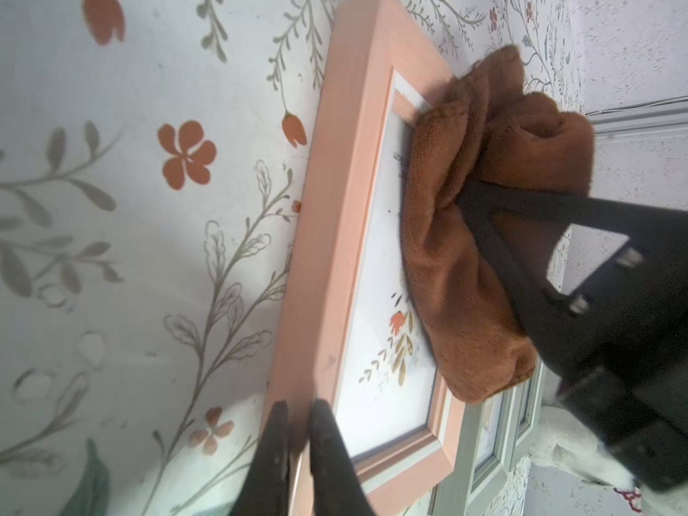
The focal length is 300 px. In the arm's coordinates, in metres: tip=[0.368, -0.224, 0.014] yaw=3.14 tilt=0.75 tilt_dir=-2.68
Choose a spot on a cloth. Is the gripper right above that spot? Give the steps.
Cloth: pixel (454, 270)
Going straight down, the gripper lands at: (295, 405)
Offset right in the image ≈ 0.086 m
Offset up in the image ≈ 0.032 m
Image right, in the arm's axes = (cos(yaw), sin(yaw)) = (cos(3.14), sin(3.14)) = (-1.000, 0.002)
Image up, in the arm's axes = (-sin(yaw), cos(yaw)) = (-0.002, -1.000)
Move = offset right × image right + offset up × image up = 0.086 × (-1.000, 0.002) + 0.032 × (-0.002, -1.000) = (-0.086, -0.032) m
Target = tip + move = (0.368, -0.224) + (-0.086, -0.032) = (0.282, -0.256) m
Length of the move = √((-0.086)² + (-0.032)²) = 0.092 m
Lined up (within 0.02 m)? 0.092 ≥ 0.02, so no
